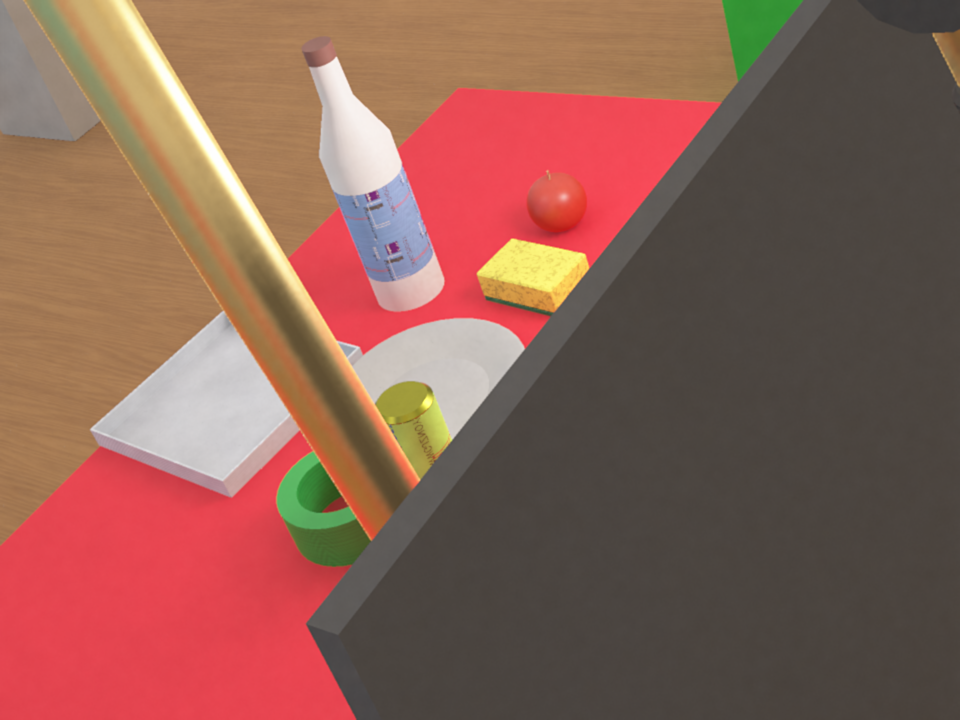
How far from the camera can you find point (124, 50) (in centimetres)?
83.1

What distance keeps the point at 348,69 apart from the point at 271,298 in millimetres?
3209

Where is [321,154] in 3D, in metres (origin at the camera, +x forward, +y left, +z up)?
(1.481, 0.159, 0.206)

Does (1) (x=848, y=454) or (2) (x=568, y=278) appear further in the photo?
(2) (x=568, y=278)

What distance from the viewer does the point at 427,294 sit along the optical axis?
1567 millimetres

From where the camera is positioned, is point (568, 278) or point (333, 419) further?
point (568, 278)

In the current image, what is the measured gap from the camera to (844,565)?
1175 millimetres

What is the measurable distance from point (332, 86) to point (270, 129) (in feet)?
8.199

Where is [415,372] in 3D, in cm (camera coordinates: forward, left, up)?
(147.5, 6.4, -1.3)

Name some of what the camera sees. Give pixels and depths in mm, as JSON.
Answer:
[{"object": "bottle", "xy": [372, 190], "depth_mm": 1481}, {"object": "sponge", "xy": [531, 276], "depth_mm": 1489}]

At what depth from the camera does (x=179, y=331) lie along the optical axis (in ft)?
10.596

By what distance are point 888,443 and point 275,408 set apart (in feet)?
2.009

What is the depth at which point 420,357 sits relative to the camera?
1.486 m

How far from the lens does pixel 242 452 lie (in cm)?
145.5

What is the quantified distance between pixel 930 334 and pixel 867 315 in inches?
6.08

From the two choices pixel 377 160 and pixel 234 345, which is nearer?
pixel 377 160

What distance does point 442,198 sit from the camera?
173.1 centimetres

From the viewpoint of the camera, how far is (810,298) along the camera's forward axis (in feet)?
3.408
